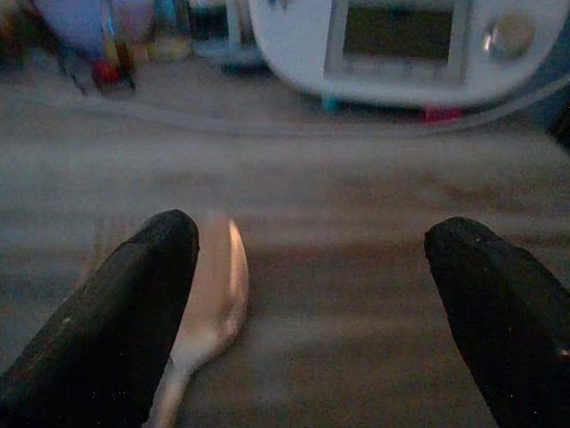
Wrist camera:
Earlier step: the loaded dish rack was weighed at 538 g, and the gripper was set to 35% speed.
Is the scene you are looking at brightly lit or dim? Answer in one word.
Dim
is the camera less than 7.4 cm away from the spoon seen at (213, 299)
No.
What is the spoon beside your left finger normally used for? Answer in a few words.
Scooping and eating food
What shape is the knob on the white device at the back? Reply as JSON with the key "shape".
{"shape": "round"}
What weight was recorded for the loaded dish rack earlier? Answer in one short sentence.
The loaded dish rack weighed 538 g.
